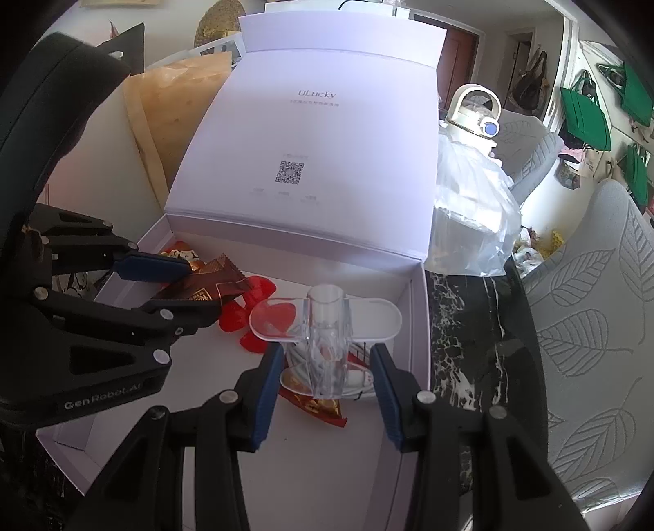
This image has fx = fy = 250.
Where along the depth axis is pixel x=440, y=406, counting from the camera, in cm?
~6.9 centimeters
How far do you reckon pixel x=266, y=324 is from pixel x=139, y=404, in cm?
~13.2 centimeters
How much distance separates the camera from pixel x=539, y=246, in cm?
~143.3 centimeters
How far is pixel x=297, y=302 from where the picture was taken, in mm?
~129 millimeters
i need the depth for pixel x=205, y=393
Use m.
~0.149 meters
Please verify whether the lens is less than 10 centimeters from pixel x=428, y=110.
no
